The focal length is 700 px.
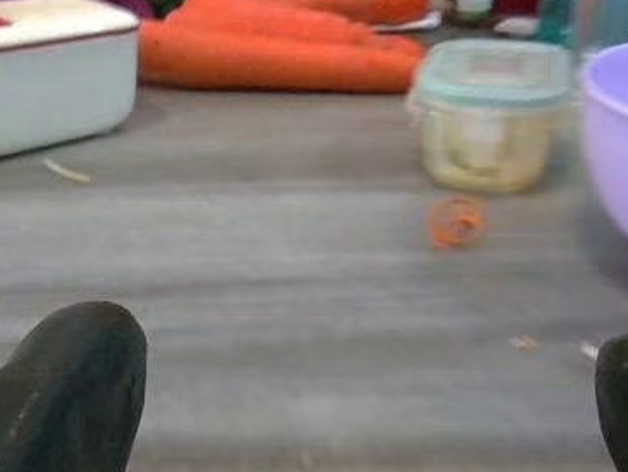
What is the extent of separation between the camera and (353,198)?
273 millimetres

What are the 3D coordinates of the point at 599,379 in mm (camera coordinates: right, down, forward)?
(42, 21, 100)

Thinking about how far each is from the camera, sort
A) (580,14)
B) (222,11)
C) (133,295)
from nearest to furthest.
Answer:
1. (133,295)
2. (580,14)
3. (222,11)

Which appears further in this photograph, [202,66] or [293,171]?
[202,66]

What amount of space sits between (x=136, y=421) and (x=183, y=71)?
34.9cm

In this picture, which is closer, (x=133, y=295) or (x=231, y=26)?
(x=133, y=295)

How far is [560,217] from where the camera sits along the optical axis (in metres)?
0.253

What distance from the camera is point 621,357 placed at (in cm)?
9.4

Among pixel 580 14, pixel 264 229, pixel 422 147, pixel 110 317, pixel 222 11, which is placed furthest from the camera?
pixel 222 11

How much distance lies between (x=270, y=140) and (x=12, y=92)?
0.381 ft

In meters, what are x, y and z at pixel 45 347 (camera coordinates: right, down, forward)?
(-0.031, 0.013, 0.081)

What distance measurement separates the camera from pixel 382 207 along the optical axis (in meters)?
0.266

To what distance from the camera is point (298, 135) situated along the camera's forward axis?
1.112 ft

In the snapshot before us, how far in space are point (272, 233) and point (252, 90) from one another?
16.8 centimetres

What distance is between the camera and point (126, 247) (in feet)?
0.805

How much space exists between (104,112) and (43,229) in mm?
105

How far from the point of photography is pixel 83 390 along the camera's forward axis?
0.075 meters

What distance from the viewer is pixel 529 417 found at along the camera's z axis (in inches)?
6.45

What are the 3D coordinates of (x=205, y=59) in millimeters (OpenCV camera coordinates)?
(-63, -102, 421)

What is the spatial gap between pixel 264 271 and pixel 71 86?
0.541 ft

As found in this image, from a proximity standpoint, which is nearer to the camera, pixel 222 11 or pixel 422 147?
pixel 422 147

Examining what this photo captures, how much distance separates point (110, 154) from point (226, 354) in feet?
0.552

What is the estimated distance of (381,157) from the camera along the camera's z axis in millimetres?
310
